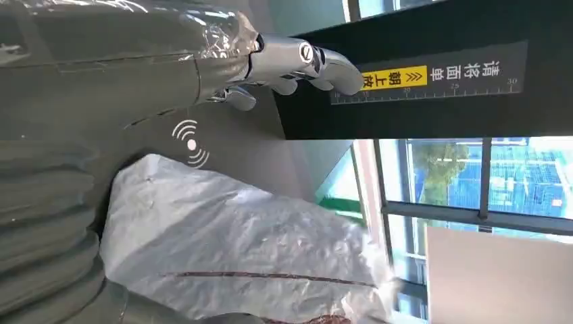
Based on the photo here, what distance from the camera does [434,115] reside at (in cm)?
31.9

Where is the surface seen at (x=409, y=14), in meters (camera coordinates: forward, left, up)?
(0.290, -0.119, 0.151)

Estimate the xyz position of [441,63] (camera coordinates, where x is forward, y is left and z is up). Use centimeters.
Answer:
(29.2, -15.3, 10.2)

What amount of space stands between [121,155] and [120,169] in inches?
0.46

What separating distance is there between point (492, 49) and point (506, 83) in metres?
0.035

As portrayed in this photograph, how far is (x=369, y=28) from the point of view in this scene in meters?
0.316

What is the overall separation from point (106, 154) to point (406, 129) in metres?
0.310

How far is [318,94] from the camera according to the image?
1.269 feet

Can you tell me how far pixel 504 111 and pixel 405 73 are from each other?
0.103 m

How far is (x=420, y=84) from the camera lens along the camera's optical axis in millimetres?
312

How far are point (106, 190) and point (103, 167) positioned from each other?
0.020 metres

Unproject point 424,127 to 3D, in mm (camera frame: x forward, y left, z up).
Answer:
(331, -153, 41)

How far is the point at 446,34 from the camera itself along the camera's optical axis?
0.279m

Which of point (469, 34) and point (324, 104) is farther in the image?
point (324, 104)

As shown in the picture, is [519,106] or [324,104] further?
[324,104]

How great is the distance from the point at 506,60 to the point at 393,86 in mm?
105

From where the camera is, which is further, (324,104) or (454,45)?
(324,104)

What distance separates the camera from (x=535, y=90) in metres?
0.261

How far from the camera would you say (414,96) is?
322 millimetres

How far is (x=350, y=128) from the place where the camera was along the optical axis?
15.14 inches

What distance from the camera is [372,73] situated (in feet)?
1.100
